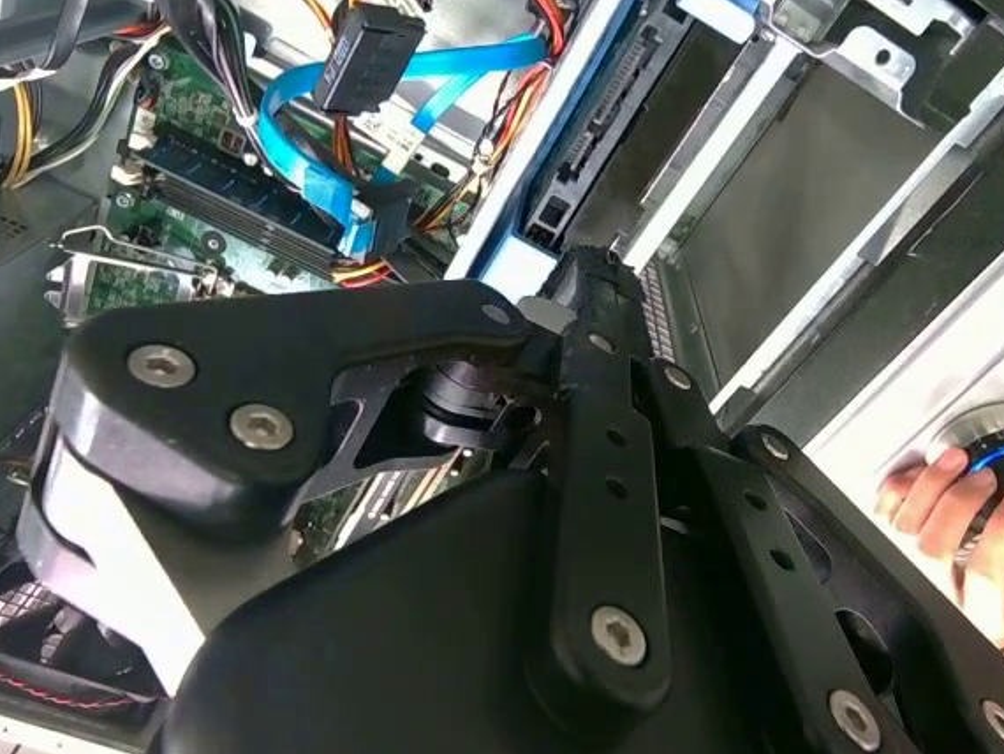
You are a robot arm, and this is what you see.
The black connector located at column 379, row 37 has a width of 14 millimetres.
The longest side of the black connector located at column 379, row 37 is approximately 24 millimetres.
